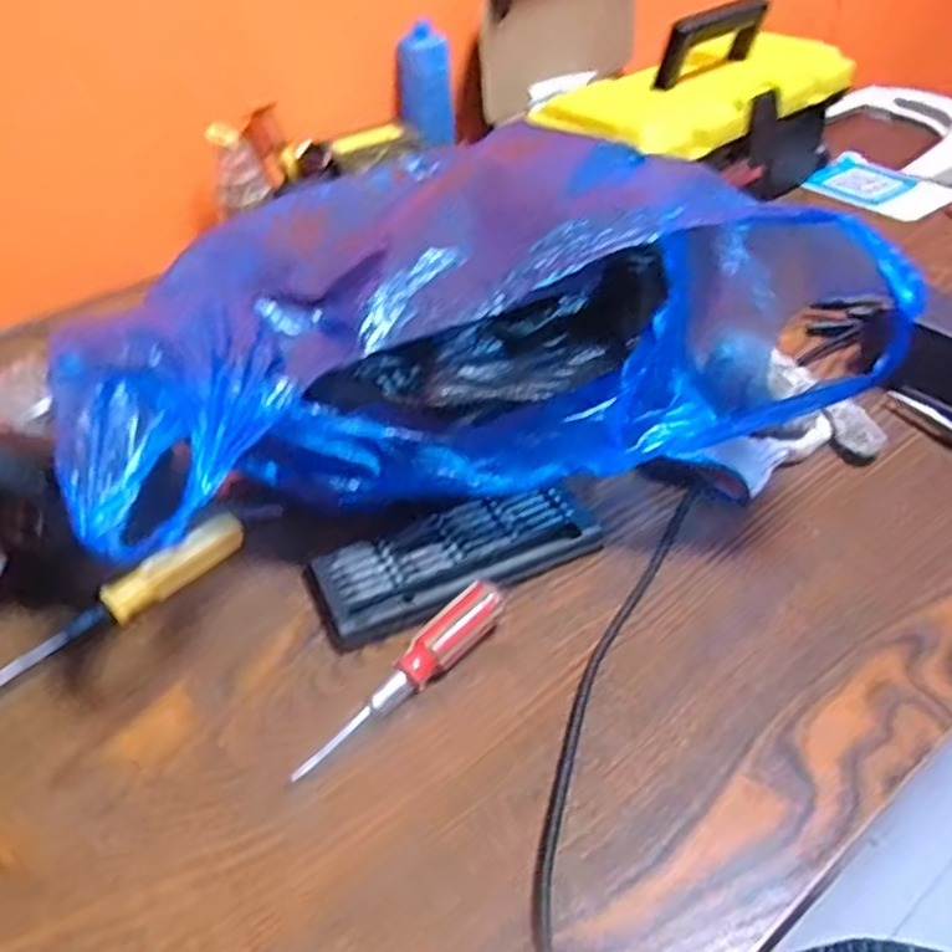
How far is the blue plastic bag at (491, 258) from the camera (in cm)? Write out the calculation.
Edges: (54, 428), (921, 274)
Real size across the line of sight ~ 52.9 cm
Size in pixels = sqrt((921 - 54)**2 + (428 - 274)**2) = 881 px
Focal length ~ 800 px
Distance = focal length * real size / size in pixels = 800 * 52.9 / 881 = 48.0 cm
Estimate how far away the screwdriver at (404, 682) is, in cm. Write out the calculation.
Edges: (293, 783), (498, 589)
Real size across the line of sight ~ 13.5 cm
Size in pixels = sqrt((498 - 293)**2 + (783 - 589)**2) = 282 px
Distance = focal length * real size / size in pixels = 800 * 13.5 / 282 = 38.3 cm
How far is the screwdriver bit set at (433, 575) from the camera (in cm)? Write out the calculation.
Edges: (321, 617), (588, 509)
Real size across the line of sight ~ 16.1 cm
Size in pixels = sqrt((588 - 321)**2 + (617 - 509)**2) = 288 px
Distance = focal length * real size / size in pixels = 800 * 16.1 / 288 = 44.7 cm
